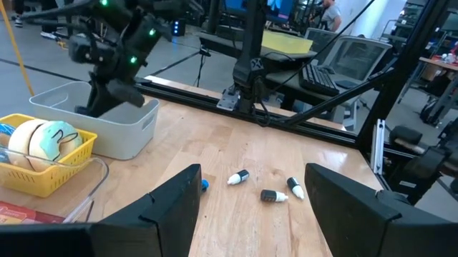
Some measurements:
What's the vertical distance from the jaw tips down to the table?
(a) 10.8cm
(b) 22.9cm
b
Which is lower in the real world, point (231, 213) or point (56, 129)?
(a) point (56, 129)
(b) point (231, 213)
b
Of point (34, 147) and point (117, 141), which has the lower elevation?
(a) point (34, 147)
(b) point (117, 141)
b
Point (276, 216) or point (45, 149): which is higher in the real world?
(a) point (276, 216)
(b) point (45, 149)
b
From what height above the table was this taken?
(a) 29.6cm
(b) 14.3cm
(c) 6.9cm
a
